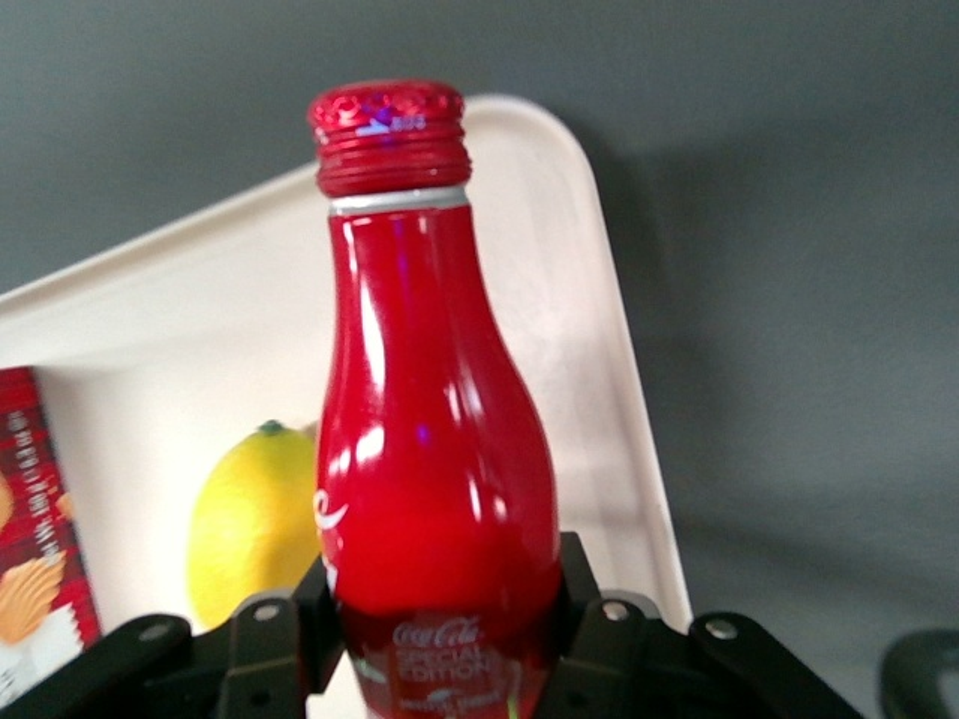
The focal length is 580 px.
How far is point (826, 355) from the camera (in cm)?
16.0
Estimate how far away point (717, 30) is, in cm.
15.8
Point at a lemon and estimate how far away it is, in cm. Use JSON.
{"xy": [255, 542], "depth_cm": 17.0}
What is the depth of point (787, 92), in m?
0.15
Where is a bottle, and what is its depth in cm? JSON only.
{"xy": [435, 505], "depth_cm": 9.8}
